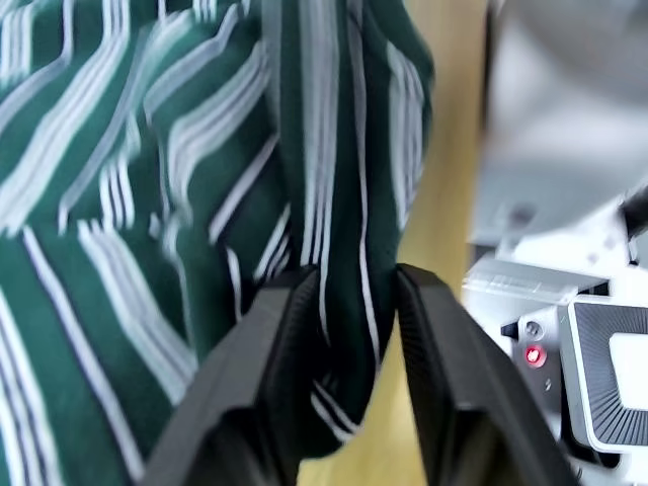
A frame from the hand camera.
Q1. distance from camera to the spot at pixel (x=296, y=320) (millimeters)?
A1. About 72 mm

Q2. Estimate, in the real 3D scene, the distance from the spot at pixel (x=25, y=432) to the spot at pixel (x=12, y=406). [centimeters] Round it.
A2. About 1 cm

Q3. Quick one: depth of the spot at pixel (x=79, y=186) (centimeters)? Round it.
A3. About 14 cm

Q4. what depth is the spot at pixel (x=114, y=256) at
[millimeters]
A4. About 114 mm

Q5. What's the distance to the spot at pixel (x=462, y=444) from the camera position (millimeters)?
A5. About 56 mm

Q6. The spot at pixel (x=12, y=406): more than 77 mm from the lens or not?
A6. Yes

